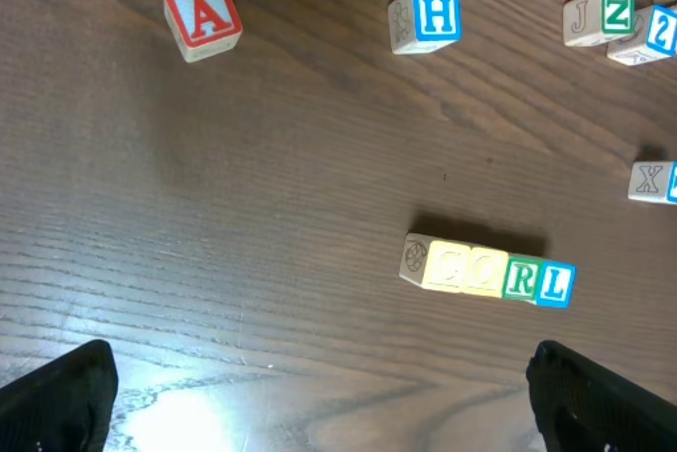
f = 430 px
> right shift needed to reach the blue-faced cube @ (x=425, y=23)? True or false?
True.
> right shift needed to reach the wooden cube @ (x=599, y=16)? True or false?
True.
> Distance the end effector must still advance to draw even with the wooden cube @ (x=599, y=16) in cm?
Roughly 24.0cm.
> Quick check: fingertips to the blue-faced cube @ (x=425, y=23), along the approach axis, how far in cm?
Roughly 19.3cm.
> How far is the blue-faced cube @ (x=425, y=23) from the tool's pointing line, up or down, in the wrist camera image in cm?
6.3cm up.
